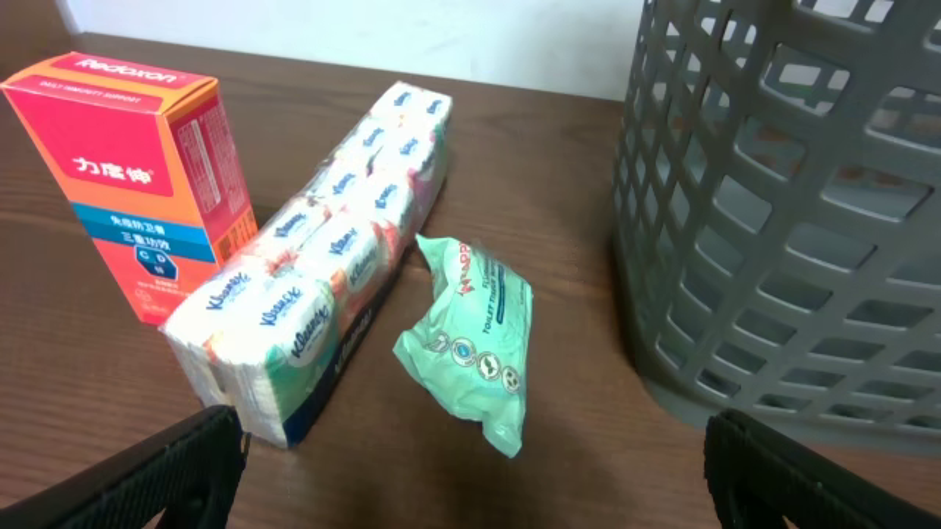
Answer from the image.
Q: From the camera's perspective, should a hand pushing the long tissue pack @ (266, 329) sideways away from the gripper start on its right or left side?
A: right
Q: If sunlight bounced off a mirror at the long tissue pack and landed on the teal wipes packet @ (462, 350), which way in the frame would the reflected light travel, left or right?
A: right
